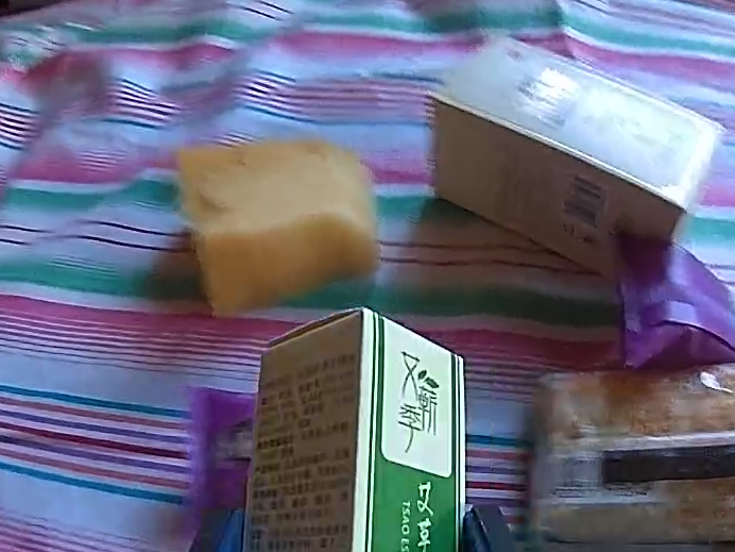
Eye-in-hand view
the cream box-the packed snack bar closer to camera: The packed snack bar
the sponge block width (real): 6.7 cm
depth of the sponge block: 21.5 cm
